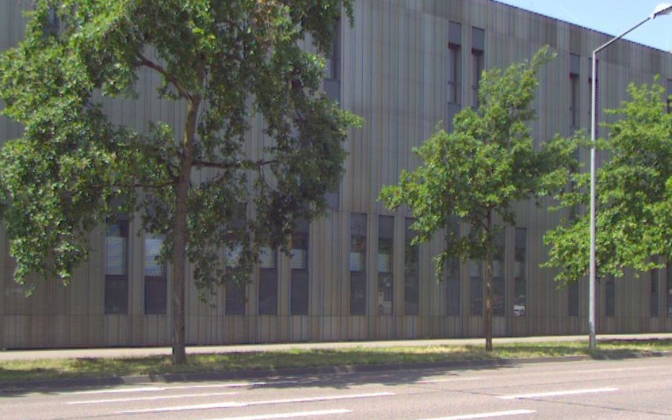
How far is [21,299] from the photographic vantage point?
2184 cm

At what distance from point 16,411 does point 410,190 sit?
1719cm

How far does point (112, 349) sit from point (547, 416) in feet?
43.6

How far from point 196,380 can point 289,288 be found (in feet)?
44.2

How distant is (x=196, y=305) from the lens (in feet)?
82.7

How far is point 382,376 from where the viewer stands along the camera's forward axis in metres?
15.1

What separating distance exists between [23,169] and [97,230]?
862 cm

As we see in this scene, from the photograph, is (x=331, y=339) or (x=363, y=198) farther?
(x=363, y=198)

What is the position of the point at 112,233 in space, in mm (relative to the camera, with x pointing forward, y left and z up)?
(23912, 6980, -695)

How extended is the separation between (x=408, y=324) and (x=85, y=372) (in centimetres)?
1769

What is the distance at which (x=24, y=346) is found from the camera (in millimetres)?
20600

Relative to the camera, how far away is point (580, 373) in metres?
15.7

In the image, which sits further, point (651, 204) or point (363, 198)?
point (363, 198)

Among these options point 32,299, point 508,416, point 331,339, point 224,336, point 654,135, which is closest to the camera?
point 508,416

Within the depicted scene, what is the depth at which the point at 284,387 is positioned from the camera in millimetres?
12909

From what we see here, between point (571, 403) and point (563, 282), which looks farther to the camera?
point (563, 282)

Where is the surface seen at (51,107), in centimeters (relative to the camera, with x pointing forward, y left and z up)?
(1505, 557, 192)

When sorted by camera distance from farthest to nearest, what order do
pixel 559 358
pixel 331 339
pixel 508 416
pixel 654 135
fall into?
pixel 654 135 → pixel 331 339 → pixel 559 358 → pixel 508 416

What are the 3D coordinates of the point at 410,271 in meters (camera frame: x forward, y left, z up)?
(30.90, -2.88, -2.33)

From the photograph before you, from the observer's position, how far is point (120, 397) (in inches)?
445

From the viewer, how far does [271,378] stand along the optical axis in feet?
48.0

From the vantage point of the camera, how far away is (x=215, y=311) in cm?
2561

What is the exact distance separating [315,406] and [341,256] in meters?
18.6
